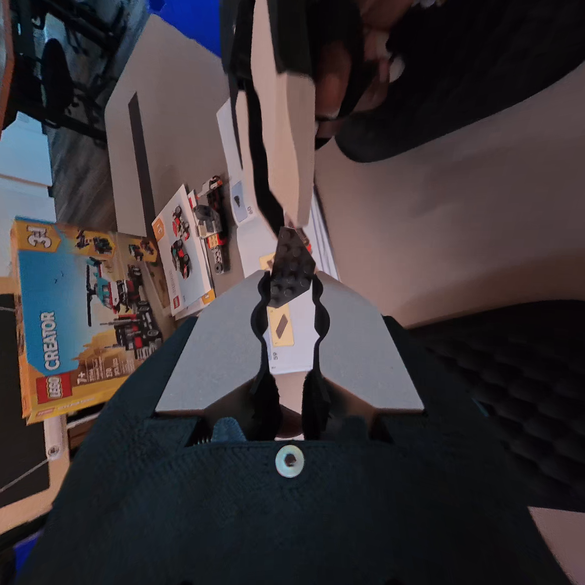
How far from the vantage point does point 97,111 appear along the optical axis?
7.476ft

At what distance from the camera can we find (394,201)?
22.3 centimetres

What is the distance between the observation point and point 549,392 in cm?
15.2

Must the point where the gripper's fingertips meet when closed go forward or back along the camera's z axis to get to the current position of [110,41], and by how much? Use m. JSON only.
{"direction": "forward", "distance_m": 2.076}

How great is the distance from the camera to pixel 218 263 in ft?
1.162

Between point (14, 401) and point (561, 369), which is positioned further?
point (14, 401)

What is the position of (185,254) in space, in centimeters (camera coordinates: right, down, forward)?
(-18.5, -6.5, 42.6)

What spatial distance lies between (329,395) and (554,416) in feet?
0.582

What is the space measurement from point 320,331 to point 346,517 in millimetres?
66

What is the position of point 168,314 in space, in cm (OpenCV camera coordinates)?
(-22.3, 4.0, 44.3)

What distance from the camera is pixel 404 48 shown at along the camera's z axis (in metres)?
0.198

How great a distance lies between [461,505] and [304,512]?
0.028 m

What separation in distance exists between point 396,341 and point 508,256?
0.160 metres

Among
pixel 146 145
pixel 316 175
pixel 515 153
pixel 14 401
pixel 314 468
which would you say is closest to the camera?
pixel 314 468

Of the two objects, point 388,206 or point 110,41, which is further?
point 110,41

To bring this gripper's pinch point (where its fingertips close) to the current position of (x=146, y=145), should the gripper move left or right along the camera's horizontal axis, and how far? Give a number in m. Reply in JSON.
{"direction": "left", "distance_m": 0.302}

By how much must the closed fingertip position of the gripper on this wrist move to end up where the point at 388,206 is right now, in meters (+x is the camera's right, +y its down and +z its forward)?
(0.089, -0.069, 0.082)

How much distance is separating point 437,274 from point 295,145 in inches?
6.50

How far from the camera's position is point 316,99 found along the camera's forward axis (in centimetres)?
10.4

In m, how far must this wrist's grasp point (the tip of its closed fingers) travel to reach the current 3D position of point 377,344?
0.074

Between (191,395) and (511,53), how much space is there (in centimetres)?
26.8

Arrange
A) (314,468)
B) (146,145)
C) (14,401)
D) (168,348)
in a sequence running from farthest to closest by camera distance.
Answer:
(146,145) → (14,401) → (168,348) → (314,468)

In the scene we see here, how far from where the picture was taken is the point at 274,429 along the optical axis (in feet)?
0.433

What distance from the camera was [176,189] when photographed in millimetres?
443

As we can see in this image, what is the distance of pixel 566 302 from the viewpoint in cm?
15.5

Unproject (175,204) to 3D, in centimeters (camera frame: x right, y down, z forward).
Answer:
(-21.0, -15.7, 43.9)

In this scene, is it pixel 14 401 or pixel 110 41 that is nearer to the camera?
pixel 14 401
